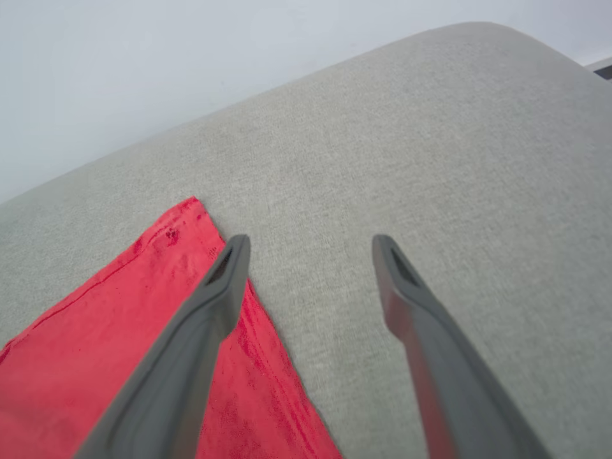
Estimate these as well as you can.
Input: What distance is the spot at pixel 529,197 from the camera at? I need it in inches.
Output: 8.2 inches
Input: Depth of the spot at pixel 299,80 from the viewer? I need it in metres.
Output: 0.407 metres
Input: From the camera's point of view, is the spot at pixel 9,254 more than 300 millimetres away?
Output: Yep
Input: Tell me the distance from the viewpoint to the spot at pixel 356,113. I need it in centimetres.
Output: 31.2 centimetres
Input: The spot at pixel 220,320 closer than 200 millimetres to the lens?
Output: Yep
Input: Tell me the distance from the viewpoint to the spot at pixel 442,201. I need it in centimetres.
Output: 22.3 centimetres
